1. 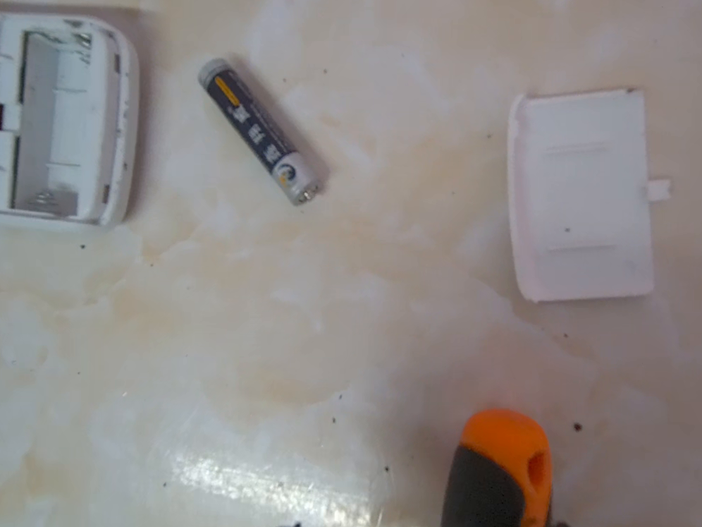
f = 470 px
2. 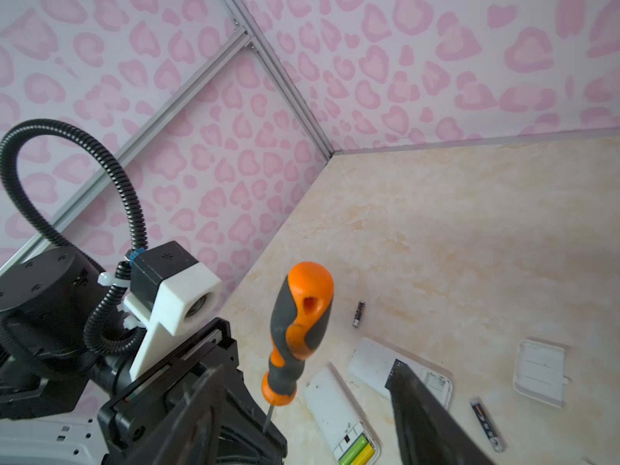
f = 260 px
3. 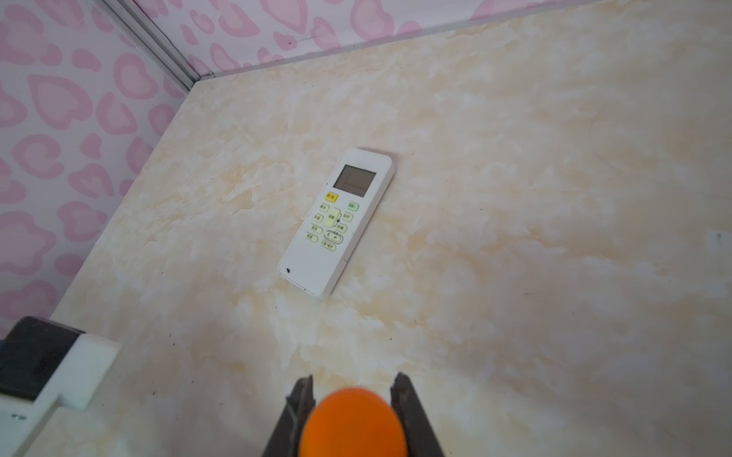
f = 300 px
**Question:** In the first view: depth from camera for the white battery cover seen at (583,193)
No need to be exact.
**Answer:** Approximately 0.11 metres.

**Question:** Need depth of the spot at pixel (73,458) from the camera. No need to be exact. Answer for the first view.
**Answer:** 0.15 metres or so.

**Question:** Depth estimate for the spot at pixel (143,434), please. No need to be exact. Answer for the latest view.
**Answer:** Close to 0.25 metres.

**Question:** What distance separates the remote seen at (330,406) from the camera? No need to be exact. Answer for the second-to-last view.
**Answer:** The depth is 0.36 metres.

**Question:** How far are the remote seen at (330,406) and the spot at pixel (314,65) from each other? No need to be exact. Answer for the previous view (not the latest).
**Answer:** About 0.70 metres apart.

